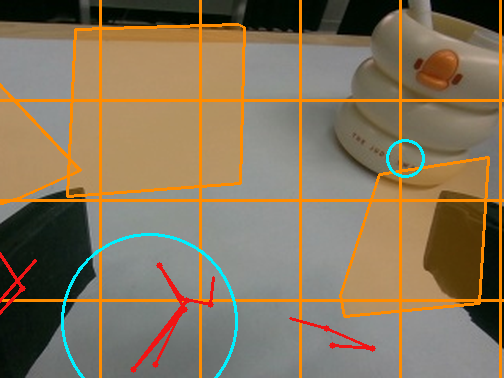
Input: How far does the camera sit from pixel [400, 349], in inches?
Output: 6.4 inches
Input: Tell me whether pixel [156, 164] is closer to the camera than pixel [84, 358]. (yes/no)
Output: no
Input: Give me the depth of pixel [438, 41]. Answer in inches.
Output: 8.1 inches
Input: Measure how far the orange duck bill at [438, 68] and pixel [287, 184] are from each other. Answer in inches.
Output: 4.3 inches
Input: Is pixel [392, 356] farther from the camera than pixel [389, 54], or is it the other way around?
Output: pixel [389, 54]
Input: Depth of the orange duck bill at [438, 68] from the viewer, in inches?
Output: 8.0 inches
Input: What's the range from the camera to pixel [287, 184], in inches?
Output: 9.1 inches
